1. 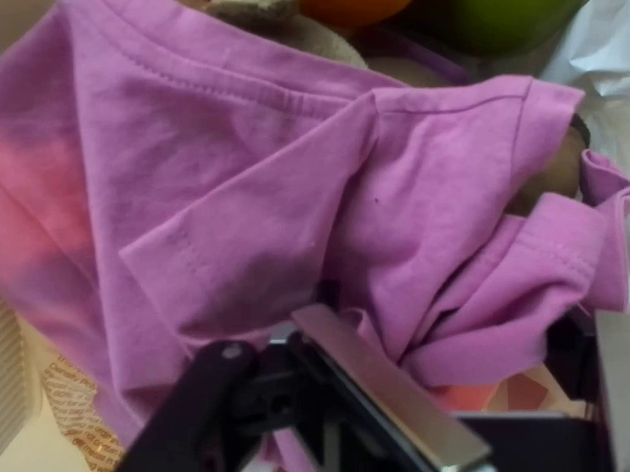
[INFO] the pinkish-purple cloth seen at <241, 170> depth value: 14 centimeters
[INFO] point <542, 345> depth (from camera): 13 centimeters
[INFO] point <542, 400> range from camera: 25 centimeters
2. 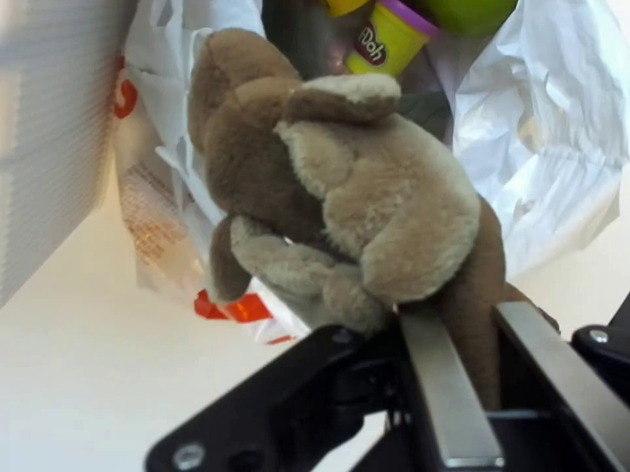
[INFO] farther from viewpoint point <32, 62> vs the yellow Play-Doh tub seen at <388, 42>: the yellow Play-Doh tub seen at <388, 42>
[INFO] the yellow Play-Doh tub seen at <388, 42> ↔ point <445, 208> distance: 24 centimeters
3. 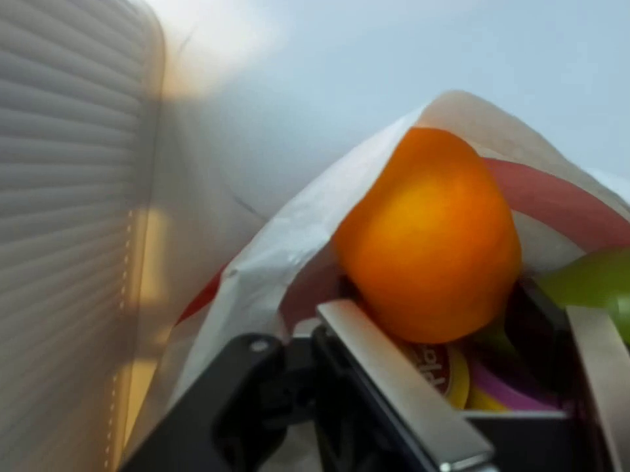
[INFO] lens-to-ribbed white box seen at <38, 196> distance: 13 centimeters
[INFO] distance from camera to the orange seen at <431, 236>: 14 centimeters
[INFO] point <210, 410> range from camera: 9 centimeters
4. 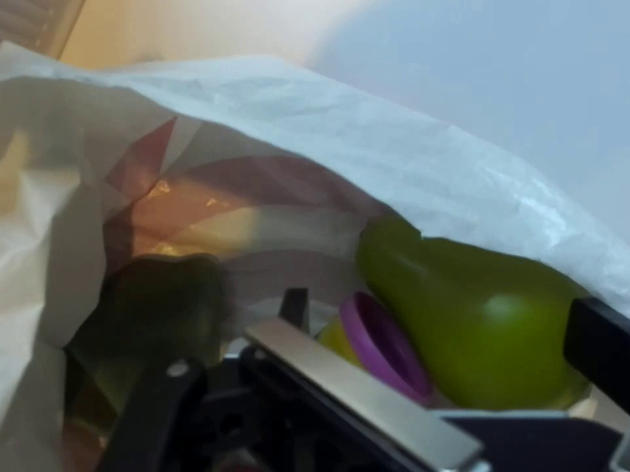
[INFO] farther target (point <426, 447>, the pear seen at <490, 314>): the pear seen at <490, 314>
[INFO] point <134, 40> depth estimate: 21 centimeters
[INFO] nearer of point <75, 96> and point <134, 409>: point <134, 409>
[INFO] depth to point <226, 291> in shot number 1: 13 centimeters
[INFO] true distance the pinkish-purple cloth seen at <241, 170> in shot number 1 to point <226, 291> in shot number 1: 3 centimeters
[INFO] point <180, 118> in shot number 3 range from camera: 21 centimeters
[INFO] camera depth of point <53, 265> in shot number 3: 14 centimeters
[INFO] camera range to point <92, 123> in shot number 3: 16 centimeters
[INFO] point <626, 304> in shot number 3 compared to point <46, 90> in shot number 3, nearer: point <46, 90> in shot number 3
